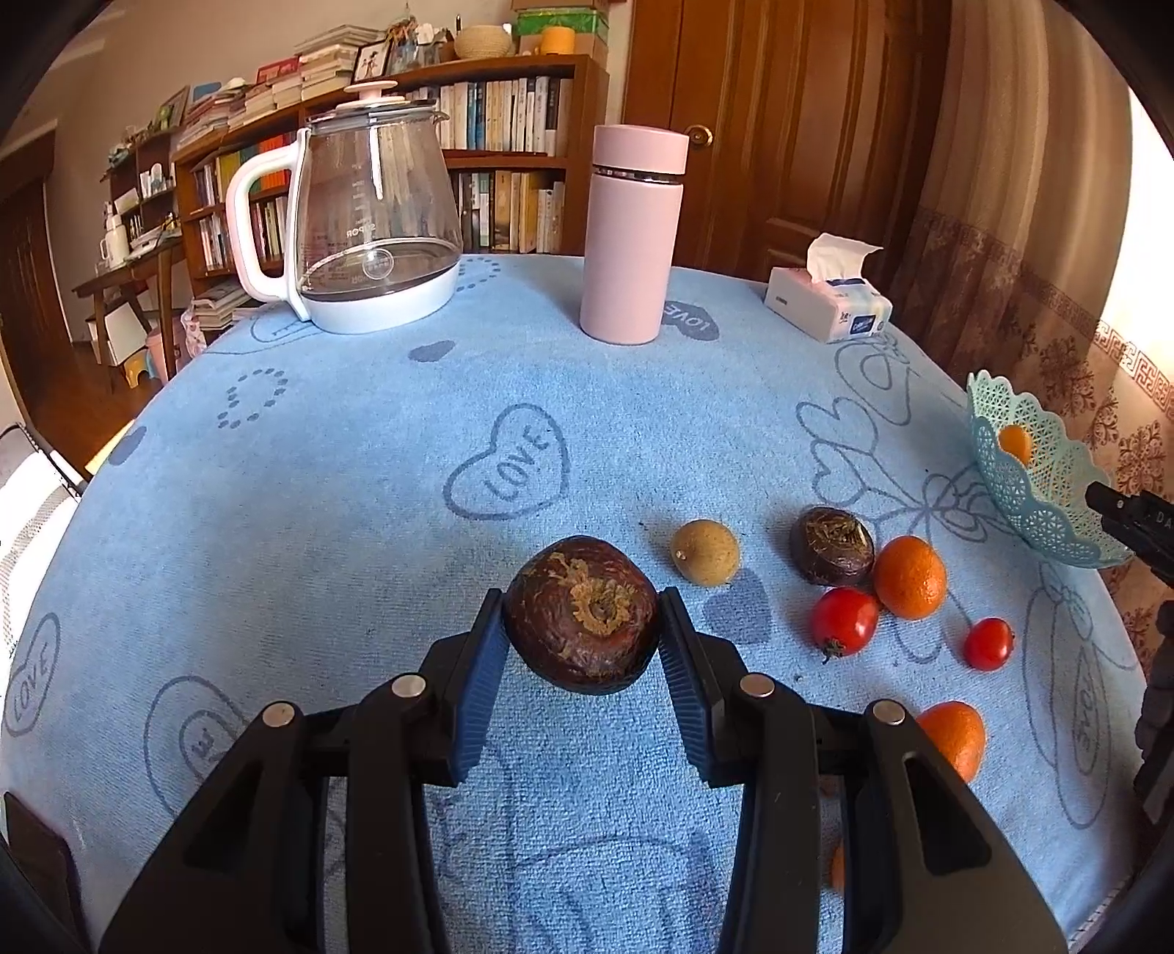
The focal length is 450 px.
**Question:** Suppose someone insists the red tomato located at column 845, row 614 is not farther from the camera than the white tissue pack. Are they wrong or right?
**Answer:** right

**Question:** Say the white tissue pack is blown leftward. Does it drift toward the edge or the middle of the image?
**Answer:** the middle

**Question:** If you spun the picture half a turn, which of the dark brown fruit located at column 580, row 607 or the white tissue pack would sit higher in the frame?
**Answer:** the dark brown fruit

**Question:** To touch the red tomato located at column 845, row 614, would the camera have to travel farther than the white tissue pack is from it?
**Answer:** no

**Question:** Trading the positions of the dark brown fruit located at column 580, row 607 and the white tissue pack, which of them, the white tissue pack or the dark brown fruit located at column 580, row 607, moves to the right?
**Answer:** the dark brown fruit

